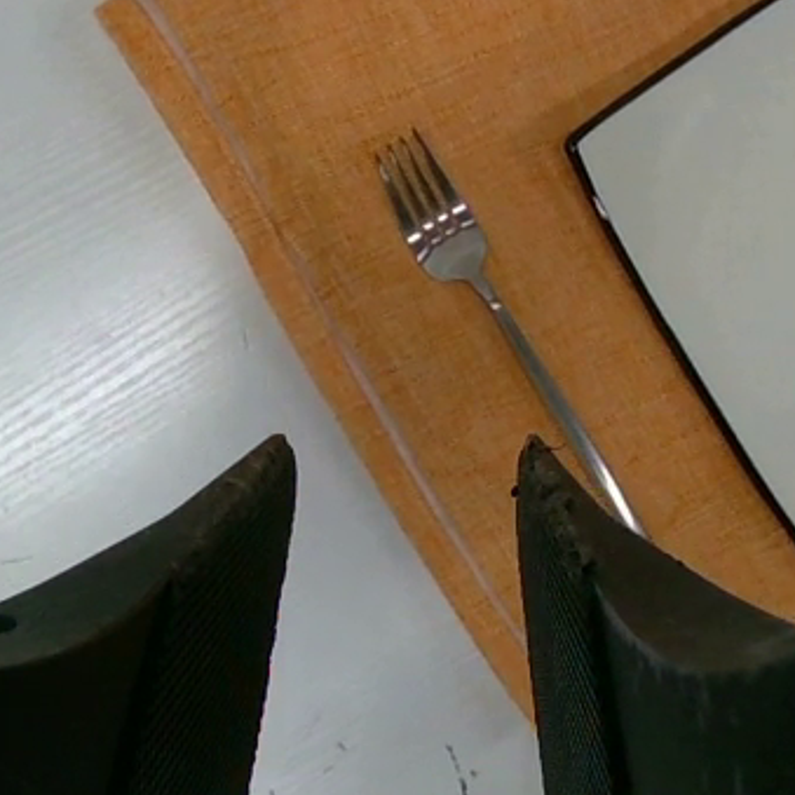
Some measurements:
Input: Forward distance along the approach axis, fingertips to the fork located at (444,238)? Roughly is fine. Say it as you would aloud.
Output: one hundred sixty-eight millimetres
